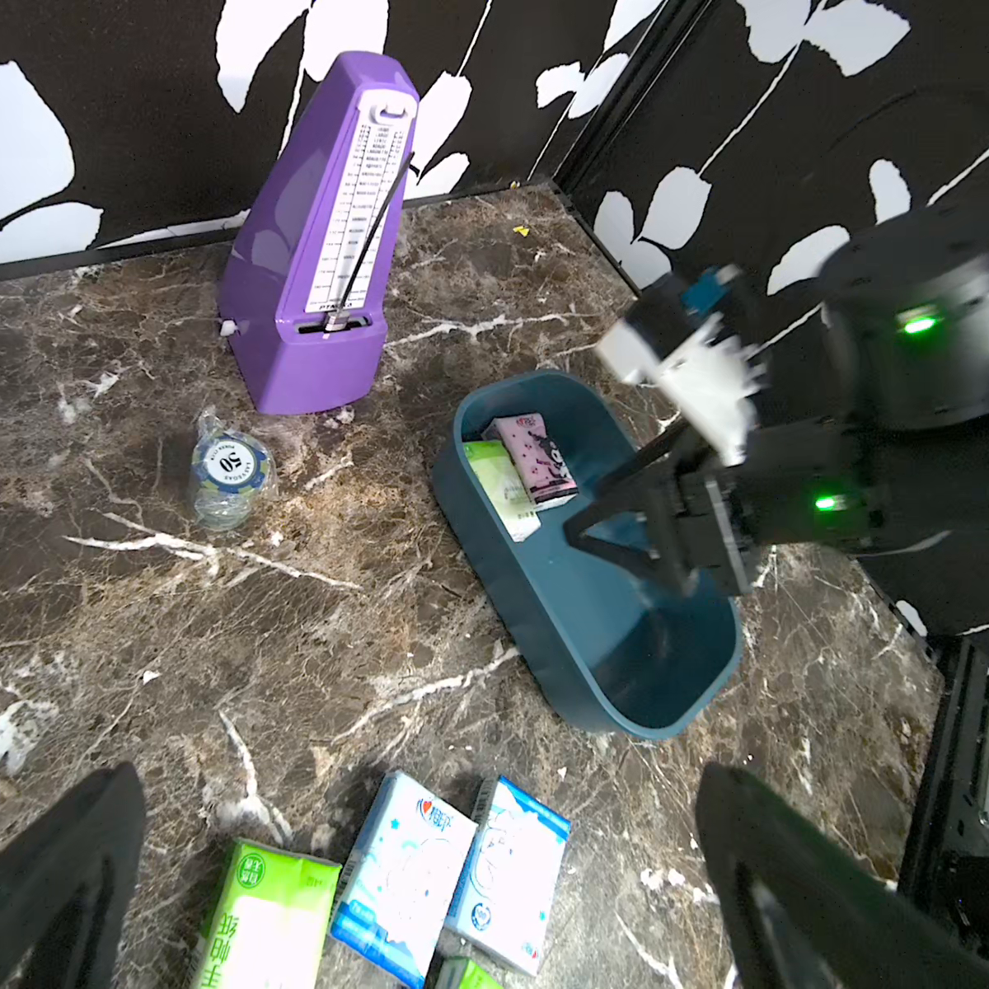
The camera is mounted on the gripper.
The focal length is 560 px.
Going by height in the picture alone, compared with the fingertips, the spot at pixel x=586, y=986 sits lower.
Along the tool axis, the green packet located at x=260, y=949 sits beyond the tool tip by 6.6 cm.
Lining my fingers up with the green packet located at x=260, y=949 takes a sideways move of 7.4 cm to the left.
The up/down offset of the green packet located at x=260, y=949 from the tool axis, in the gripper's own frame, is 19.1 cm down.
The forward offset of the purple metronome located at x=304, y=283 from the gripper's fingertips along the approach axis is 28.8 cm.
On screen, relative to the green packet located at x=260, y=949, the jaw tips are higher.
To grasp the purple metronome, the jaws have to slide left.
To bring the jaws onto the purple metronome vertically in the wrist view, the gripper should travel 3.5 cm up.
